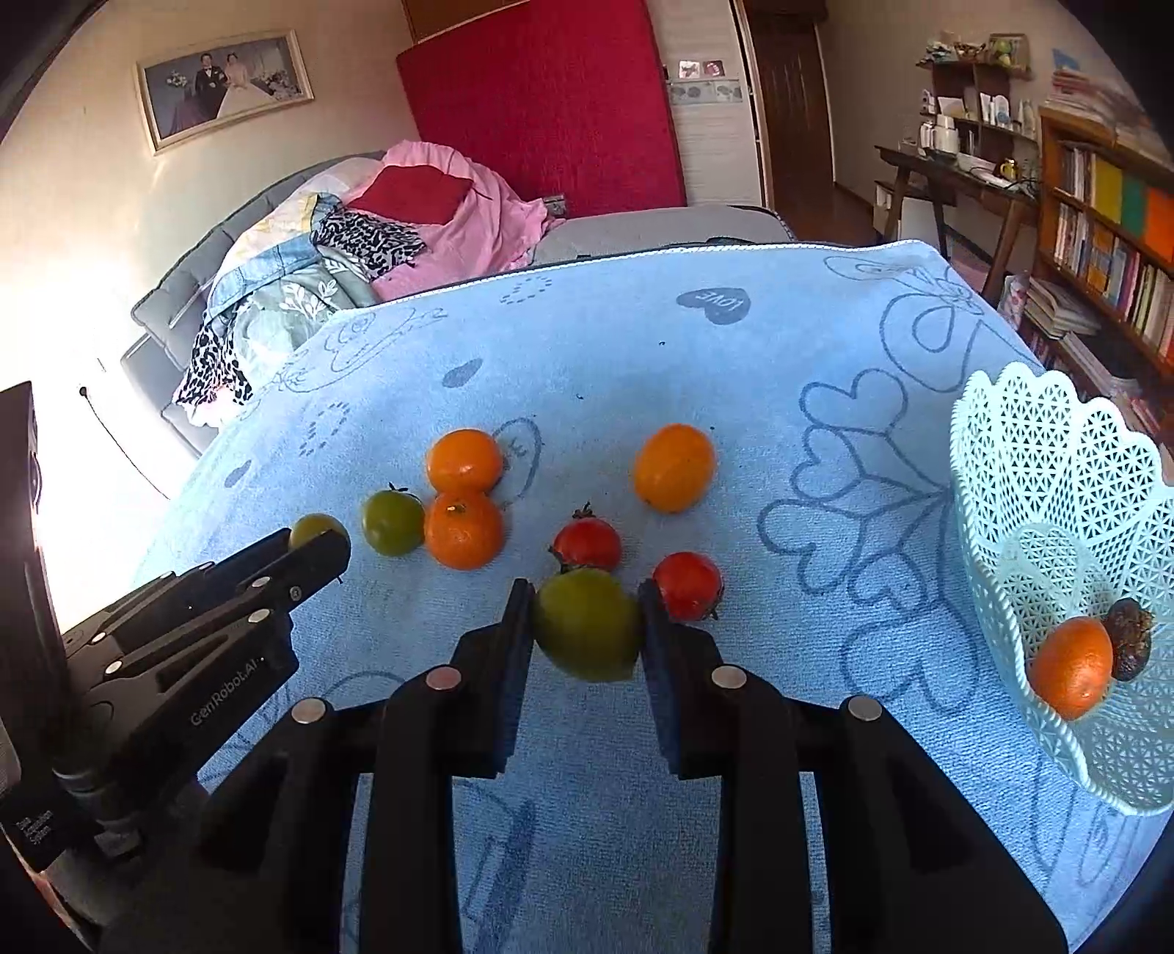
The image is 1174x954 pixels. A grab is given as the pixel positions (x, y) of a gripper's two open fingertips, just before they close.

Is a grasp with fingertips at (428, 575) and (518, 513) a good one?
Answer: Yes

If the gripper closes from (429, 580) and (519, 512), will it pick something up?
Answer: Yes

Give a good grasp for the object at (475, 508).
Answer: [[423, 580], [523, 509]]

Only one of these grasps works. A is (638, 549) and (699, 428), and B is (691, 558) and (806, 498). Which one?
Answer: A

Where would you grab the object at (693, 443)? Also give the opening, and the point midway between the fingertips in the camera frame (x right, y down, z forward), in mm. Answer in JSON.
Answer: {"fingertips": [[613, 490], [737, 475]], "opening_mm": 60, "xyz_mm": [44, 1, 211]}

